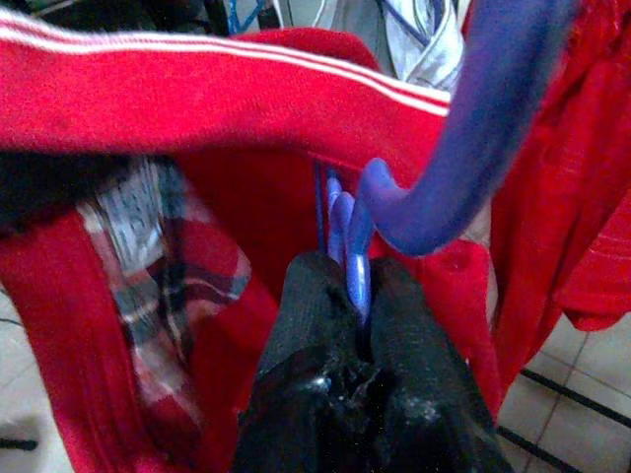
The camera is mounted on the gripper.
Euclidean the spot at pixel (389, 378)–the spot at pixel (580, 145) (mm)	371
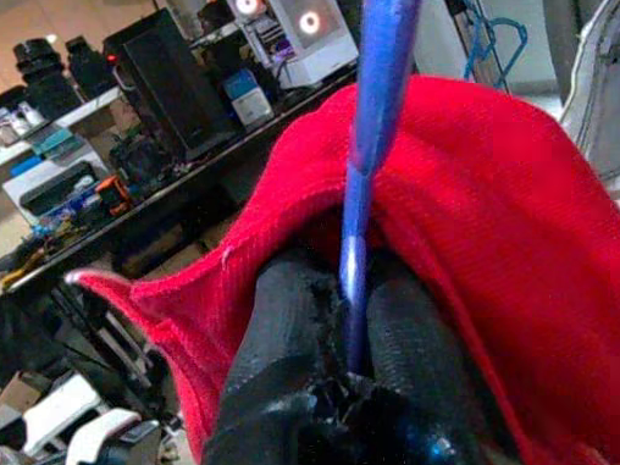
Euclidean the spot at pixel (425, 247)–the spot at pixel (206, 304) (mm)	43
